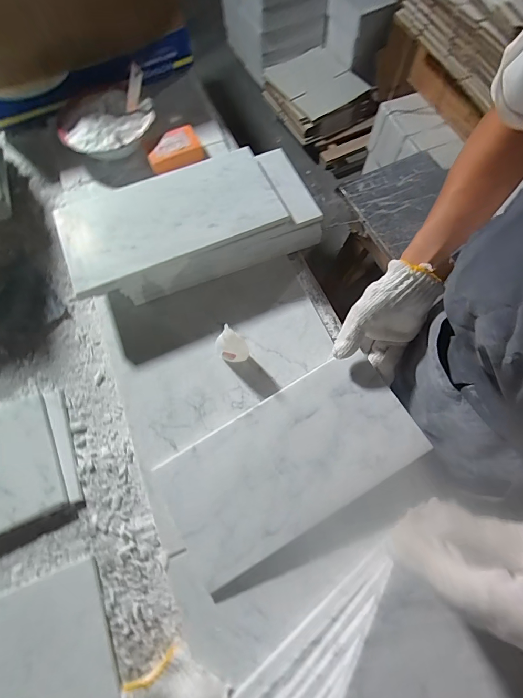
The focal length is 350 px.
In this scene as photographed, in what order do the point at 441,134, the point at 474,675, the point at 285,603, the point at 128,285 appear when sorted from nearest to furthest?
1. the point at 474,675
2. the point at 285,603
3. the point at 128,285
4. the point at 441,134

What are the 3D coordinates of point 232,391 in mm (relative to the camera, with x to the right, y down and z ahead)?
(-40, 58, 476)

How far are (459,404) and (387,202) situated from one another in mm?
608

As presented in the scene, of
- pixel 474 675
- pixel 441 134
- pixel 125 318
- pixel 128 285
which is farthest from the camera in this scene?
pixel 441 134

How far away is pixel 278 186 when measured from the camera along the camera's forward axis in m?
0.533

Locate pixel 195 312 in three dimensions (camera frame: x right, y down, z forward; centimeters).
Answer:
(-10.3, -5.7, 54.5)

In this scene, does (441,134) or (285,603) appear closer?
(285,603)

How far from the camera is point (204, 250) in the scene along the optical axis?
476 mm

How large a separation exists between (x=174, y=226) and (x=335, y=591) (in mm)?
493

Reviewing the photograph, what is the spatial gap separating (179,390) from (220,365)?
0.213ft

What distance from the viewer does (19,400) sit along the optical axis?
1.591ft

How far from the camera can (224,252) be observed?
494mm

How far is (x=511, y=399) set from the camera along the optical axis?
0.252 meters

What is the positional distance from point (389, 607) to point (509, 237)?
311 millimetres

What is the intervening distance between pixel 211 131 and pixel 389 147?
2.673ft

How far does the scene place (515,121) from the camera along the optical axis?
11.55 inches

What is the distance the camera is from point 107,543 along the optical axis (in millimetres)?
424

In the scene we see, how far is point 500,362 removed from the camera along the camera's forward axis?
239mm

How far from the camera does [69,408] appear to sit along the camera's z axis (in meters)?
0.487

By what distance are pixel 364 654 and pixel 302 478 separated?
6.36 inches

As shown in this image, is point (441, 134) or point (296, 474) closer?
point (296, 474)

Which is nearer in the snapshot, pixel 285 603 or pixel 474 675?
pixel 474 675

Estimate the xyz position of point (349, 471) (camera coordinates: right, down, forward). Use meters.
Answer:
(0.103, 0.143, 0.406)
